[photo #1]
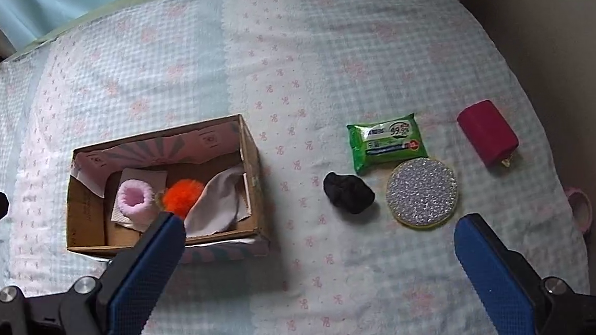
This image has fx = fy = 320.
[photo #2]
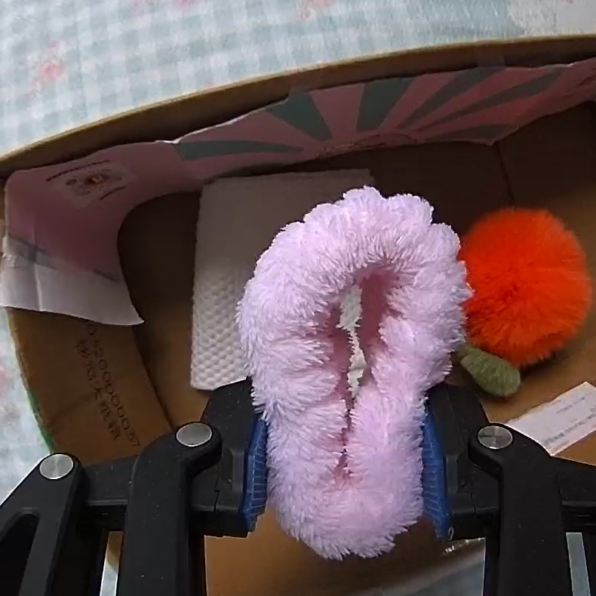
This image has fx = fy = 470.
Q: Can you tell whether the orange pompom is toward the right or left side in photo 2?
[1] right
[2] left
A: 1
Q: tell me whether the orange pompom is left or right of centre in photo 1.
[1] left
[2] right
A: 1
